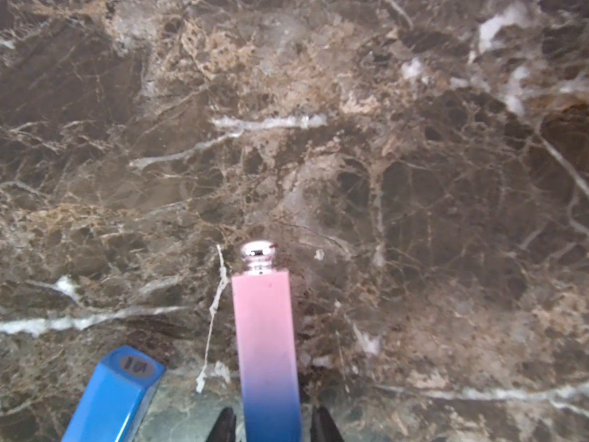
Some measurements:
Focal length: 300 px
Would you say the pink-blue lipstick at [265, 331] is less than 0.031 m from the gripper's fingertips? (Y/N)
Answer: Y
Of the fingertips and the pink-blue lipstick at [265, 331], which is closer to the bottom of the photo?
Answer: the fingertips
